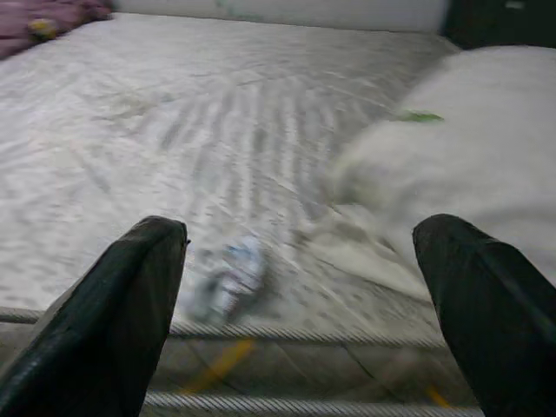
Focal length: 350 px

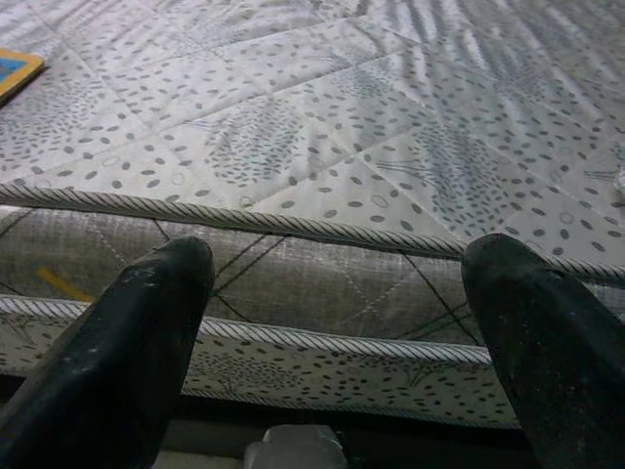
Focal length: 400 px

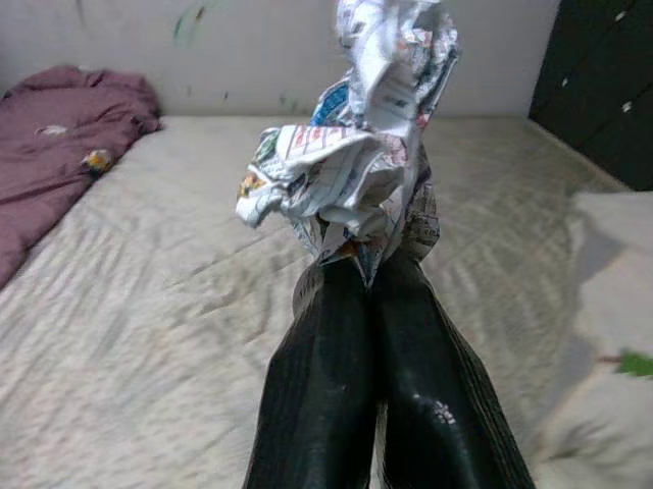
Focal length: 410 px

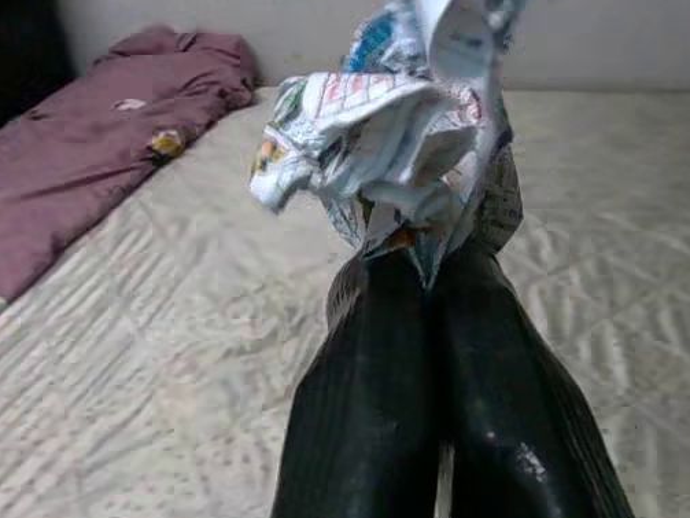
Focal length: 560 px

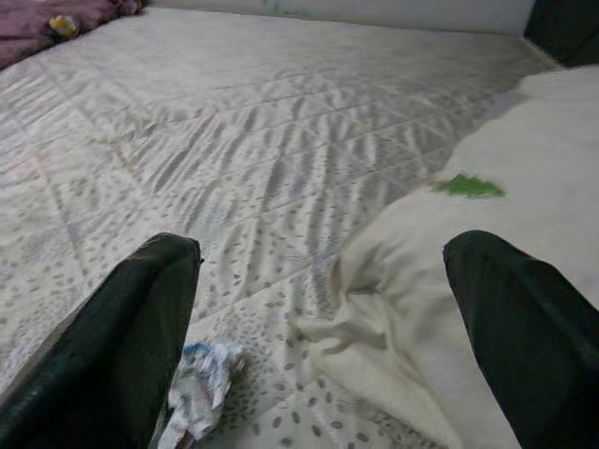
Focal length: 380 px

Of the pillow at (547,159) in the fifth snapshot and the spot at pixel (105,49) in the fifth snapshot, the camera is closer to the pillow at (547,159) in the fifth snapshot.
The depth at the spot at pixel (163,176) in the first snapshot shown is 49.0 cm.
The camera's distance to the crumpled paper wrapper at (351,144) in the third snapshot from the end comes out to 7.2 cm.
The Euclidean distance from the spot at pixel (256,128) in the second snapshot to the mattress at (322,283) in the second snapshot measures 13.3 cm.
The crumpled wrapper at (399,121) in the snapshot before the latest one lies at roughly 7.1 cm from the camera.
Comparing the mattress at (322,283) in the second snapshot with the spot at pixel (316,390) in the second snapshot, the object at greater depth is the spot at pixel (316,390) in the second snapshot.
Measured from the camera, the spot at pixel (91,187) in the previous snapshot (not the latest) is 97.3 cm away.
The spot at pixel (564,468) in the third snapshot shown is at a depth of 40.5 cm.
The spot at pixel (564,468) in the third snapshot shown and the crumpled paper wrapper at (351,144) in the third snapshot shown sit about 47.0 cm from each other.
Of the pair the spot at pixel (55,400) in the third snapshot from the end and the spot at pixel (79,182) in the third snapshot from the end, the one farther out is the spot at pixel (79,182) in the third snapshot from the end.
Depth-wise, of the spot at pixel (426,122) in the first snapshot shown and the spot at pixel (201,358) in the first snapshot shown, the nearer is the spot at pixel (201,358) in the first snapshot shown.
